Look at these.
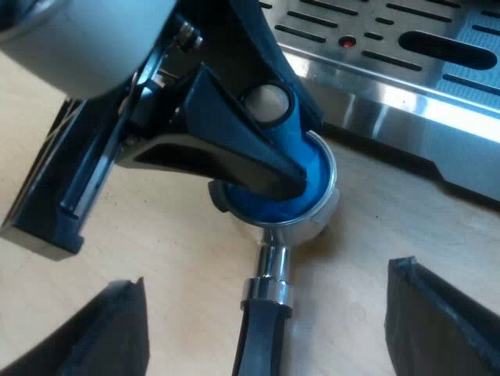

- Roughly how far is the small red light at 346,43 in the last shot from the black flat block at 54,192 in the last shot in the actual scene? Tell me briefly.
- 21.6 cm or so.
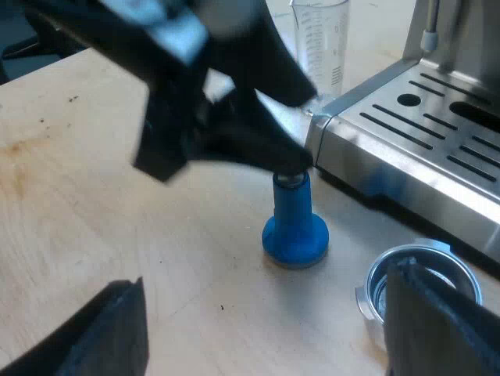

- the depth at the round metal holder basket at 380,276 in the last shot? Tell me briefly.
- Approximately 26.3 cm.
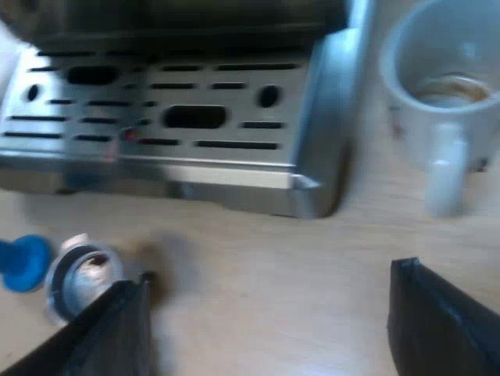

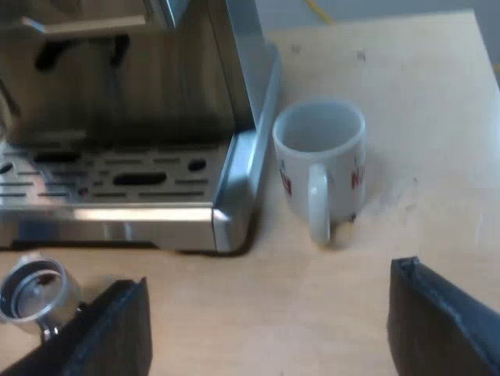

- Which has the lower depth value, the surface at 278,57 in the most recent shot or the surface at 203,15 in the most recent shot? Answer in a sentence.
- The surface at 203,15 in the most recent shot is in front.
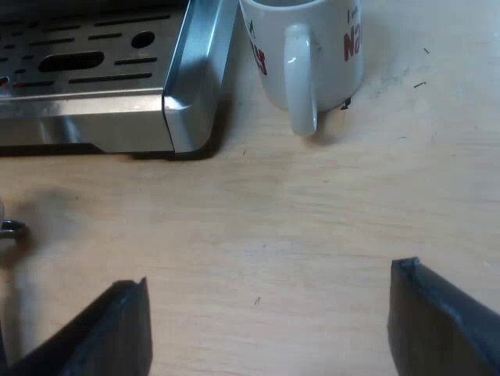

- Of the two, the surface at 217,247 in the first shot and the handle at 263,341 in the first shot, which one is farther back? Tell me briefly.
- Looks like the surface at 217,247 in the first shot.
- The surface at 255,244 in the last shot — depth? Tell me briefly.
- About 31.8 cm.
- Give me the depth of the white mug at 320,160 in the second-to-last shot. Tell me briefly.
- Somewhere near 40.0 cm.
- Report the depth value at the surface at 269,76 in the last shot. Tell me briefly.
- 35.0 cm or so.
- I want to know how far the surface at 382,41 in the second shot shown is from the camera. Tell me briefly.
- Roughly 57.8 cm from the viewpoint.
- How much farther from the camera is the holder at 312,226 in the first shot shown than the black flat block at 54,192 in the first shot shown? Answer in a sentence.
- It's 9.9 cm farther away.
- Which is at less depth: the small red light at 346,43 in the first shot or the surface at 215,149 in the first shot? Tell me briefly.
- the surface at 215,149 in the first shot
